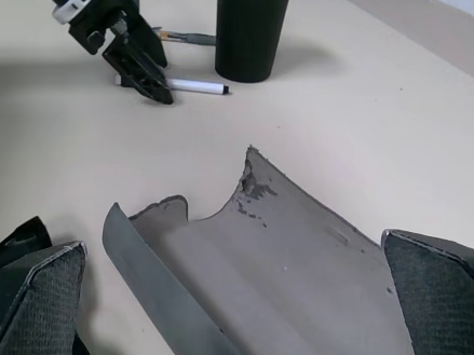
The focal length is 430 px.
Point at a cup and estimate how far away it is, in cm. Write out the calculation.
Position in the image: (254, 25)
Edges: (216, 24), (282, 26)
Span in the image = sqrt((282 - 216)^2 + (26 - 24)^2) = 66 px
True span: about 6.4 cm
Distance from the camera = focal length * true span / span in the image = 430 * 6.4 / 66 = 41.7 cm
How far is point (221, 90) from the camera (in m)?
0.415
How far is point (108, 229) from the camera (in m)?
0.237
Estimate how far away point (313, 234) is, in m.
0.250
